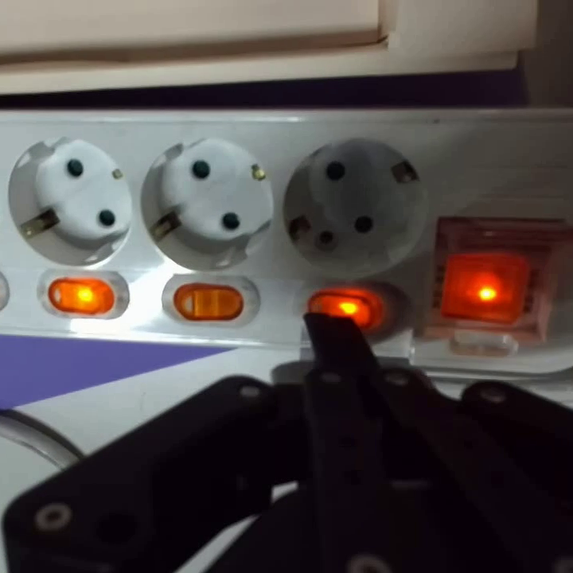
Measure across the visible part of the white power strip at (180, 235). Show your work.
Actual size ≈ 7.1 cm
Edges: (180, 113), (180, 341)
Size in pixels = 341 - 113 = 228 px
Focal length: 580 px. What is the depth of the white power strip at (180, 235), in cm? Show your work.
Distance from the camera = focal length · actual size / size in pixels = 580 · 7.1 / 228 = 18.1 cm
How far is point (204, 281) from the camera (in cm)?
17.9
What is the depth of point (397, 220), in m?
0.176
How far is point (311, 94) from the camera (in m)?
0.191
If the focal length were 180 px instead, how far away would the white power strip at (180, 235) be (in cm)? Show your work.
Distance from the camera = focal length · actual size / size in pixels = 180 · 7.1 / 228 = 5.6 cm
